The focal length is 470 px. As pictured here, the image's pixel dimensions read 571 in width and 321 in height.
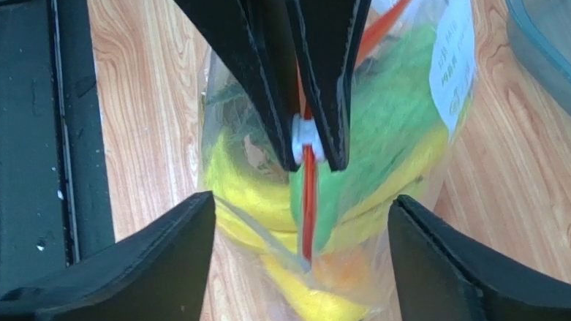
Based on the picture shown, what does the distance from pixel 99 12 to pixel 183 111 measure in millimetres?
139

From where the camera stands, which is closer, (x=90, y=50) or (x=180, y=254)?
(x=180, y=254)

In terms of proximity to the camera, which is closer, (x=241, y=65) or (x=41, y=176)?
(x=241, y=65)

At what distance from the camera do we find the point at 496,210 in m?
0.38

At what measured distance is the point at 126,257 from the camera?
0.322 feet

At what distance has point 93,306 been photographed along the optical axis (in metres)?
0.07

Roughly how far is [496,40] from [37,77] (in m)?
0.42

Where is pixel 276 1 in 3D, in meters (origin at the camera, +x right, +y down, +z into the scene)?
(-0.002, -0.045, 0.131)

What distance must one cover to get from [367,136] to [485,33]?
32.1cm

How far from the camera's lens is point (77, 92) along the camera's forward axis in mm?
443

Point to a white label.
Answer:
(454,56)

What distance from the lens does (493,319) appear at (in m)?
0.06

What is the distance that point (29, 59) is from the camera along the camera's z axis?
44.5cm

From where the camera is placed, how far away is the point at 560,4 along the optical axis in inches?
16.93

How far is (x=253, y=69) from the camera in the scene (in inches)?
4.72

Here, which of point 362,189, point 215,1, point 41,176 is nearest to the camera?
point 215,1

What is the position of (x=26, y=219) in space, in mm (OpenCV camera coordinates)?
(-213, 49, 395)

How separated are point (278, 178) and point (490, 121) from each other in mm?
287
